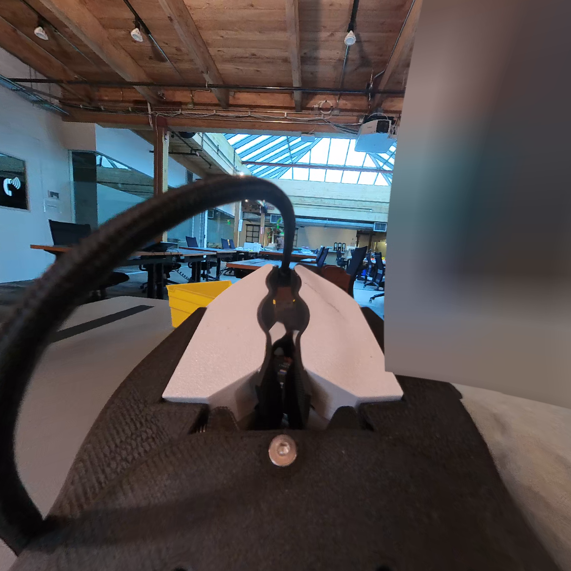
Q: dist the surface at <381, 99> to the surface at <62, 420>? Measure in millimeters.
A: 4489 millimeters
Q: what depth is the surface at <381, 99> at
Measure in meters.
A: 3.398 meters
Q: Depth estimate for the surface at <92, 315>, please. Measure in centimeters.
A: 62.2 centimeters
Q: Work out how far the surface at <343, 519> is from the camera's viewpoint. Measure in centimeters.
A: 4.1 centimeters
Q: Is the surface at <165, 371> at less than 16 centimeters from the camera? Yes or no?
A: yes
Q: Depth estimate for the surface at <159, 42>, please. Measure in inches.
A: 123.6 inches
